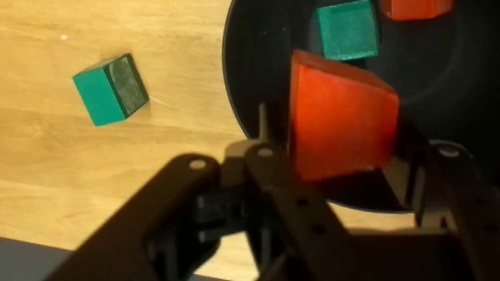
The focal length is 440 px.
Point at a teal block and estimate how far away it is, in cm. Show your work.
Position in the image: (348, 29)
Endpoints: (319, 35), (377, 27)
Apparent size = √((377 - 319)² + (35 - 27)²) = 59 px
Real size ≈ 3.3 cm
Distance from the camera = focal length · real size / apparent size = 440 · 3.3 / 59 = 24.6 cm
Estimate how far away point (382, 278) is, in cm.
7.7
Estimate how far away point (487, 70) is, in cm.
25.7
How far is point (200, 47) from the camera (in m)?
0.313
